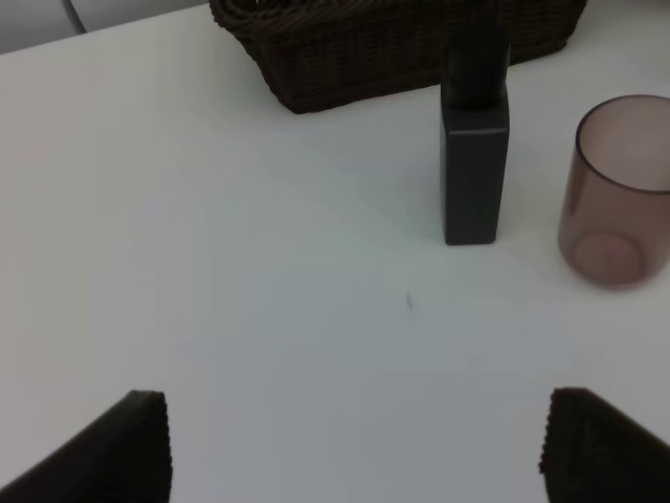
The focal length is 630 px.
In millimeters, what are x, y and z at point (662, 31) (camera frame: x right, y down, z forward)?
(269, -177, 526)

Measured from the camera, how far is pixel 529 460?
0.34 m

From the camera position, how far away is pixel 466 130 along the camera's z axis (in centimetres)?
34.2

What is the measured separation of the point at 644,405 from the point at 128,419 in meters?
0.33

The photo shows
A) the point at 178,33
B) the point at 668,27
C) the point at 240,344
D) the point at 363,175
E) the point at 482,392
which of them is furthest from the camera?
the point at 178,33

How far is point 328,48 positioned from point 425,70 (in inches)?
3.40

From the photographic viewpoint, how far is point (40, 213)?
0.48m

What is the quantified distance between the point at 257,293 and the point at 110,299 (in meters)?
0.10

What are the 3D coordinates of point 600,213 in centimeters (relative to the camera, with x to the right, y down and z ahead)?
(14.0, -1.8, 33.7)

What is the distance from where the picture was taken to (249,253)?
441mm

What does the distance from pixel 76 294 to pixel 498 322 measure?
280mm

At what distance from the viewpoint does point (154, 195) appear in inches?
18.94

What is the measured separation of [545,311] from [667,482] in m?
0.32

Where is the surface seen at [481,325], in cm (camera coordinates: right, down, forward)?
(9.0, 4.7, 39.0)

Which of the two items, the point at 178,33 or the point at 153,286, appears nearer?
the point at 153,286

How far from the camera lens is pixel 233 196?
0.47 metres

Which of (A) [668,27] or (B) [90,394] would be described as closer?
(B) [90,394]

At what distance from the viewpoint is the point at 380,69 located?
1.620ft

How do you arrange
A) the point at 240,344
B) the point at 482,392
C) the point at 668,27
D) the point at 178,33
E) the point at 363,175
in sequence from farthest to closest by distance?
the point at 178,33 → the point at 668,27 → the point at 363,175 → the point at 240,344 → the point at 482,392

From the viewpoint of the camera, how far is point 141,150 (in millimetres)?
510

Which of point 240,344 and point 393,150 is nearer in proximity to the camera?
point 240,344

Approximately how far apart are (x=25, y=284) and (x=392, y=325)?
10.07 inches

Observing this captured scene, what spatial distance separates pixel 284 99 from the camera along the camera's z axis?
499 millimetres
